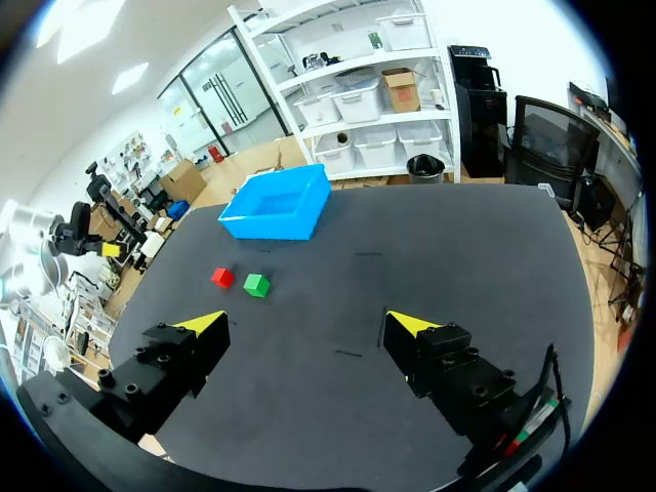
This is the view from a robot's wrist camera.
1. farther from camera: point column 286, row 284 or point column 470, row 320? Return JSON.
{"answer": "point column 286, row 284"}
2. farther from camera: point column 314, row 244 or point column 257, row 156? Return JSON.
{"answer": "point column 257, row 156"}
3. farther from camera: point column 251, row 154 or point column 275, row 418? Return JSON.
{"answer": "point column 251, row 154"}
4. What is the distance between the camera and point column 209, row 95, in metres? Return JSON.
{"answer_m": 3.069}
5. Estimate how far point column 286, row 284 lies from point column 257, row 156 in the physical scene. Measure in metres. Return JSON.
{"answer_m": 3.168}
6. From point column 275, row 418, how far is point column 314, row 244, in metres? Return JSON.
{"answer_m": 0.303}
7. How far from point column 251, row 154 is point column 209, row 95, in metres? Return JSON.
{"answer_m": 1.624}
